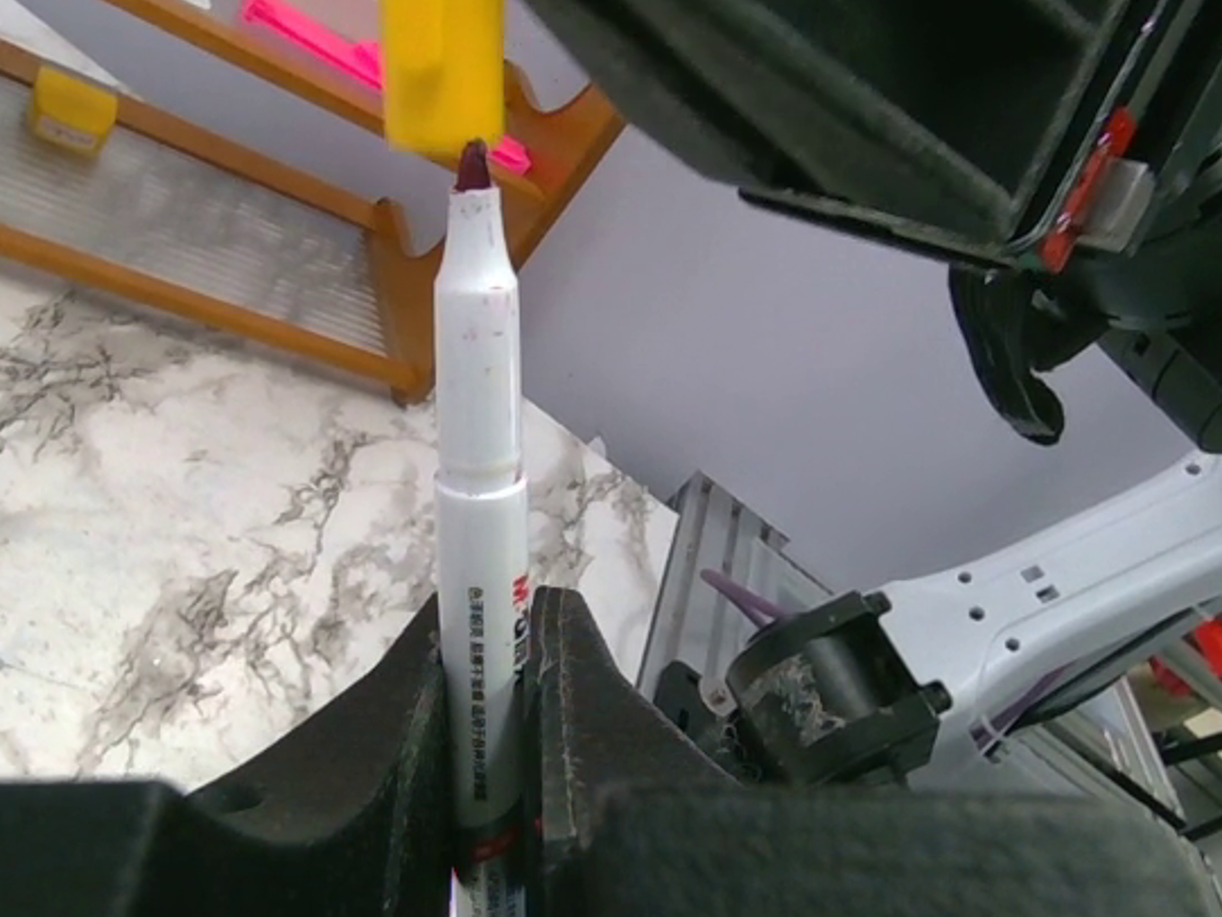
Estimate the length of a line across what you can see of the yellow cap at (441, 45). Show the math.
Physical size ≈ 1.0 cm
Edge pixels: (382, 45), (502, 45)
Size in pixels = 502 − 382 = 120 px
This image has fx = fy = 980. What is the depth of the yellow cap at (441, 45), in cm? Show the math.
Distance = focal length × physical size ÷ size in pixels = 980 × 1.0 ÷ 120 = 8.2 cm
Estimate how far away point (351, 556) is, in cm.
48.4
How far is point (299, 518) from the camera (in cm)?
48.0
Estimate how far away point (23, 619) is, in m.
0.361
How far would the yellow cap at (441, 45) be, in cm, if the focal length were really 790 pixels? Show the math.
Distance = focal length × physical size ÷ size in pixels = 790 × 1.0 ÷ 120 = 6.6 cm
